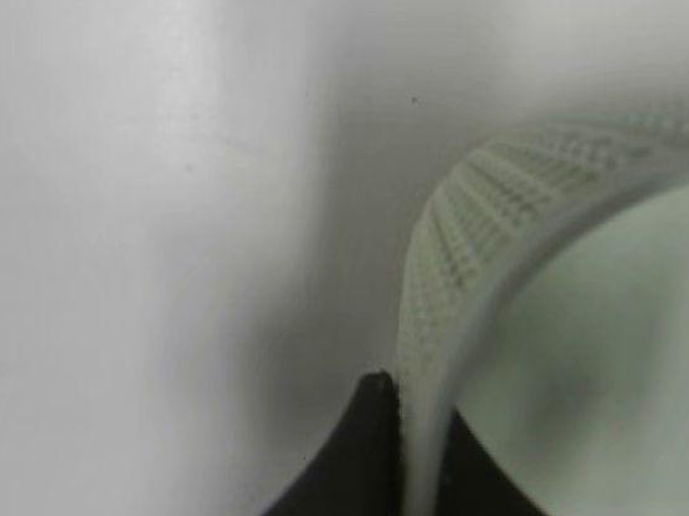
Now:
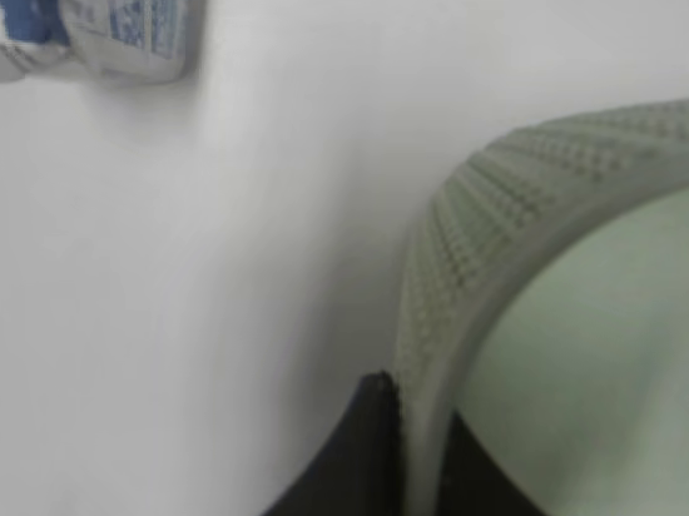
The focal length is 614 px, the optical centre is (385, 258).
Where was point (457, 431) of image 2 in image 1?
on the gripper
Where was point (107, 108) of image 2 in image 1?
out of view
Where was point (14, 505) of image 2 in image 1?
out of view
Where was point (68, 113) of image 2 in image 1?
out of view
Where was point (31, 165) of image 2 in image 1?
out of view
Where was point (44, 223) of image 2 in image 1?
out of view
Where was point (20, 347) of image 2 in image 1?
out of view
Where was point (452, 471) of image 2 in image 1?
on the gripper
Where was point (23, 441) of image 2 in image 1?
out of view
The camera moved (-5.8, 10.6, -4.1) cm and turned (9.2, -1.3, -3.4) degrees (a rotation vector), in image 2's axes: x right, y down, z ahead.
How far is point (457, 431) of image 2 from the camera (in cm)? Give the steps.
Same point in image 1: it moves with the camera, so can't triangulate
Depth by eye ≈ 9.5 cm
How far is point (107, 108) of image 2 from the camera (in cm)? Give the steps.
Same point in image 1: out of view, so can't triangulate
Depth by eye ≈ 24.3 cm
